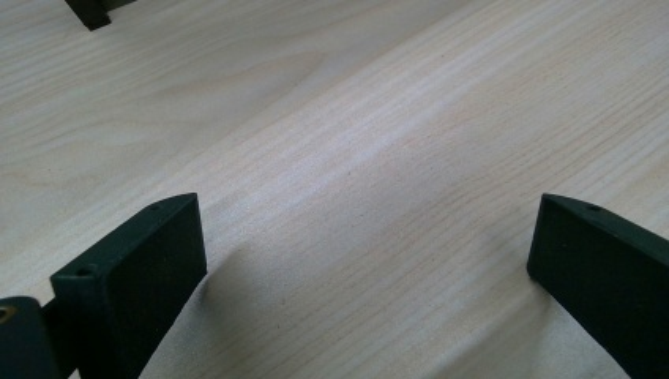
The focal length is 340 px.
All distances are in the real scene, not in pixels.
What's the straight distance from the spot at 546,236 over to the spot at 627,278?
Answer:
Roughly 0.022 meters.
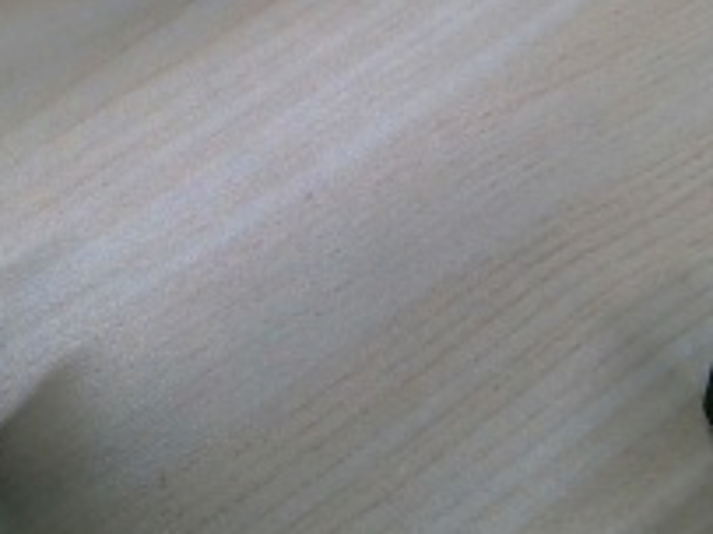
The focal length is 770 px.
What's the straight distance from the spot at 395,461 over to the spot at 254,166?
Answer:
Roughly 0.061 meters.
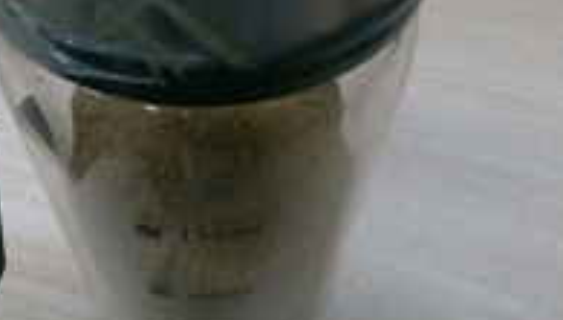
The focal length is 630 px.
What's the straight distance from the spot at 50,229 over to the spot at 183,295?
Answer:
Roughly 0.058 meters.
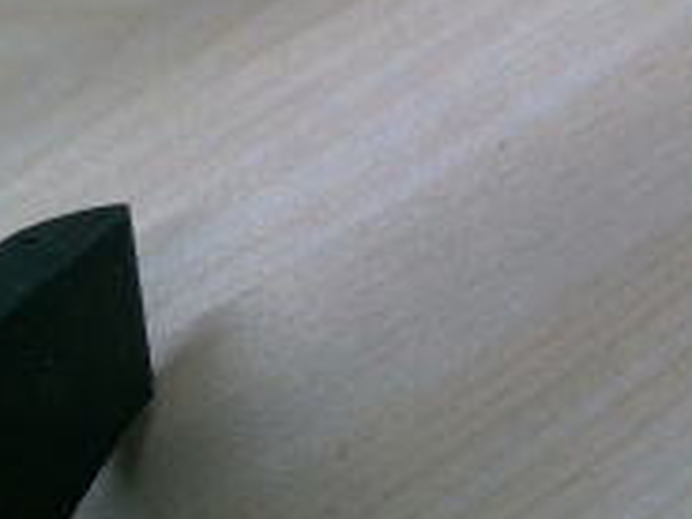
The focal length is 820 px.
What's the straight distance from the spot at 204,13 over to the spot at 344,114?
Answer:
Roughly 0.037 meters.
